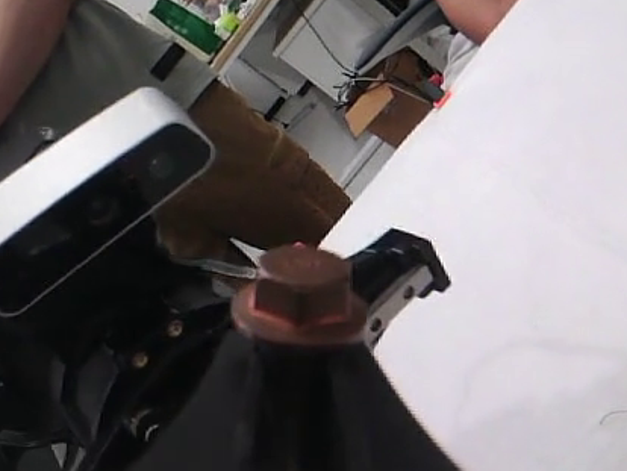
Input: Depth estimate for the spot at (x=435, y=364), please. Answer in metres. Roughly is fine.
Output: 0.40
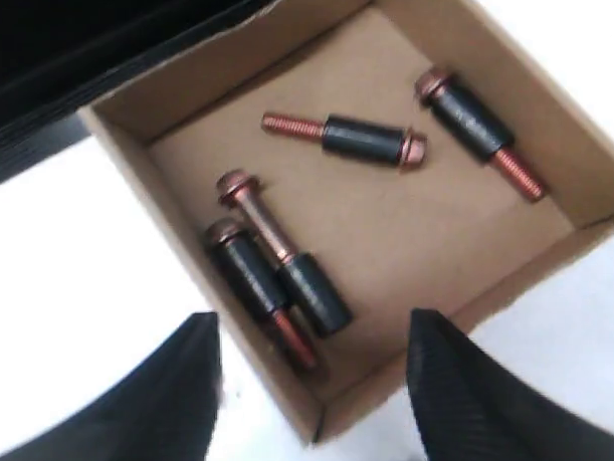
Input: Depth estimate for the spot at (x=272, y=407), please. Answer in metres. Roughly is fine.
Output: 0.22
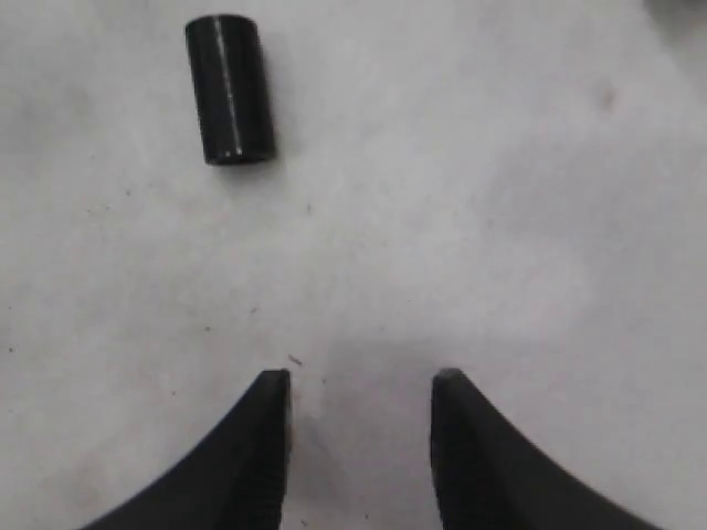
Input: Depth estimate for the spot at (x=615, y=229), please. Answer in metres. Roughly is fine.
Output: 0.14
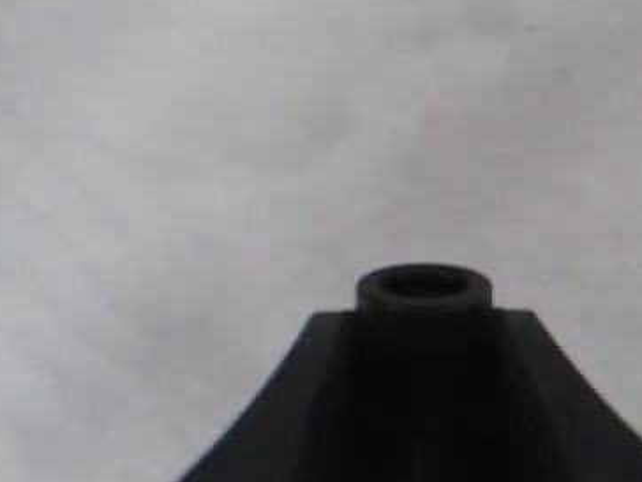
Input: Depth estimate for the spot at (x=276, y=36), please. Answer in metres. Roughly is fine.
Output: 0.19
